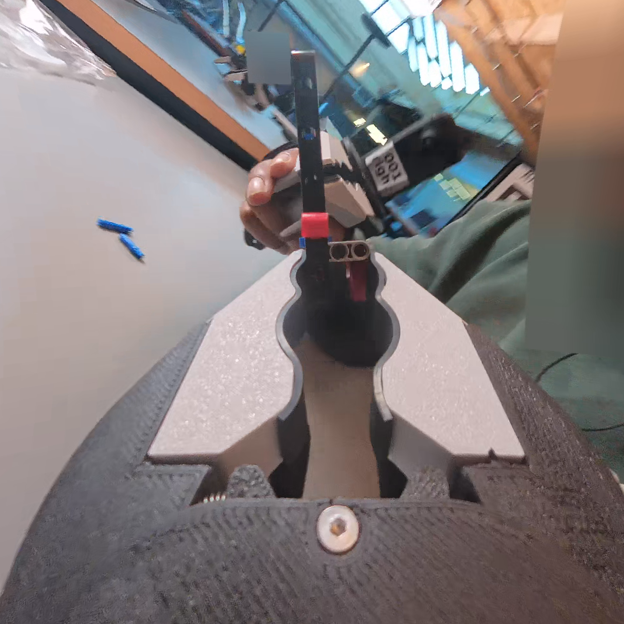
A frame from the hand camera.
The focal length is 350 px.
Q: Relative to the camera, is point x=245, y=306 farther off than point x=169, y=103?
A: no
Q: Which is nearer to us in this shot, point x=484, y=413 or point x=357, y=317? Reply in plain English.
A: That would be point x=484, y=413.
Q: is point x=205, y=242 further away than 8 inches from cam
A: yes
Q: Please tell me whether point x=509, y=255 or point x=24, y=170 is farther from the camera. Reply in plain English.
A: Point x=509, y=255 is the farther one.
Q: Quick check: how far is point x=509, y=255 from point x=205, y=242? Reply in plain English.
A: My estimate is 12.2 inches.
